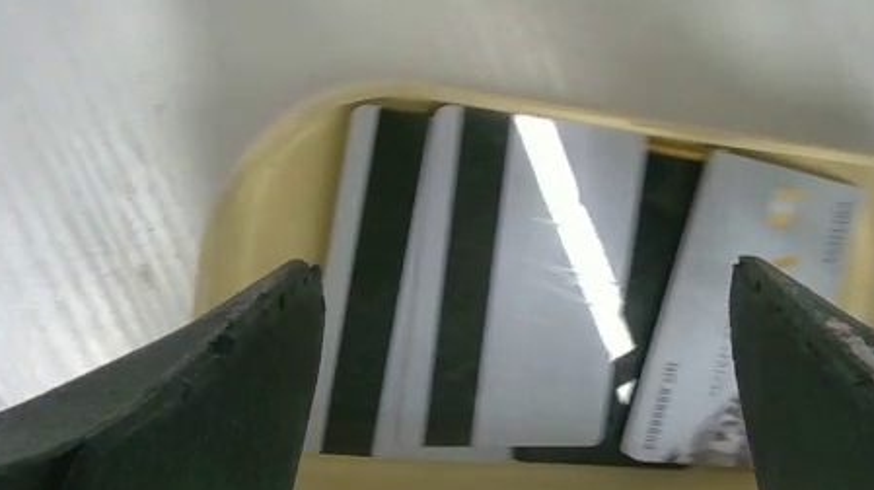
- Does the pale VIP card at pixel column 777, row 214 appear somewhere other than left of the photo's centre?
A: no B: yes
- B
- Suppose the pale VIP card at pixel column 777, row 214 is slid to the left in the camera's view while the gripper stays still. Relative to the gripper, is the pale VIP card at pixel column 777, row 214 moving toward it or away from it?
A: away from it B: toward it
- B
